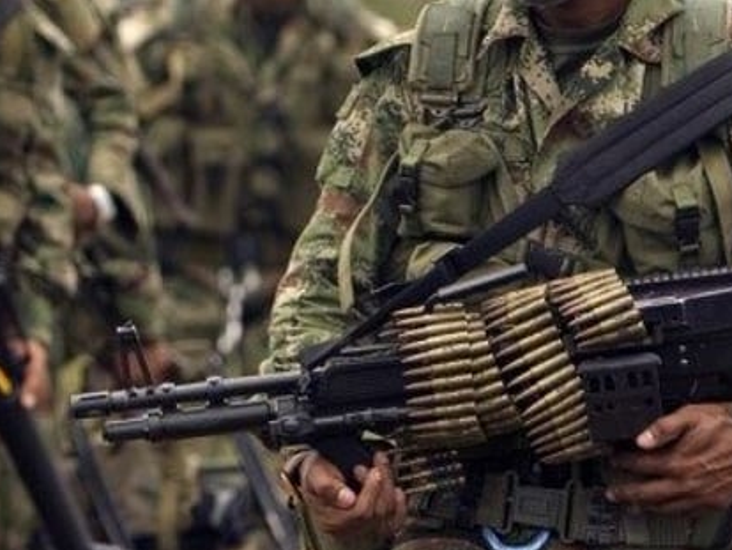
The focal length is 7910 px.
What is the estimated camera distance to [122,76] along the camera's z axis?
2253cm

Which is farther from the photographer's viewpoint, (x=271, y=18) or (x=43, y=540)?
(x=271, y=18)

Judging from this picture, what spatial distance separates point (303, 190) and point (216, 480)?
3.36 metres

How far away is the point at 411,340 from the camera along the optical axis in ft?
40.5

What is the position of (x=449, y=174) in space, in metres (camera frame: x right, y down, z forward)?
(0.14, -0.16, 12.80)

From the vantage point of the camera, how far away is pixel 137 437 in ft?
40.0

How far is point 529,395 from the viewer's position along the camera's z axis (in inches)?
483

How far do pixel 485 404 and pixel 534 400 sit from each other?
3.3 inches

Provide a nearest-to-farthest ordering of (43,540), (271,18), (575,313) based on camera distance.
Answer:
(575,313) → (43,540) → (271,18)

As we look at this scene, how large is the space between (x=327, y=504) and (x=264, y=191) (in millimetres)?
12943

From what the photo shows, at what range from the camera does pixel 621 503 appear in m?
12.5

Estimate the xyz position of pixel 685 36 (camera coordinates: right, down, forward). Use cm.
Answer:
(52, -39, 1290)

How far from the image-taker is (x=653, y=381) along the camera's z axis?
40.2 feet

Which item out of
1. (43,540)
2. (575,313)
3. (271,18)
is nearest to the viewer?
(575,313)

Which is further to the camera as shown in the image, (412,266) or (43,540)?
(43,540)

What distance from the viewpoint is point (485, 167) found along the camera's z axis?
504 inches

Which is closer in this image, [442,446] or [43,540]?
[442,446]

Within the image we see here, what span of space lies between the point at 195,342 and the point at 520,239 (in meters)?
12.0

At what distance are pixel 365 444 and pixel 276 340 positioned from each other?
633mm

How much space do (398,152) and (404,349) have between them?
76 centimetres

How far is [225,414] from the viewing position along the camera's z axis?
12227mm

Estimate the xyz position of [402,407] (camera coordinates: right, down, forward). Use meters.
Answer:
(0.06, 0.21, 12.29)

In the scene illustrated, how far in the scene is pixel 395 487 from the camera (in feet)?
40.6
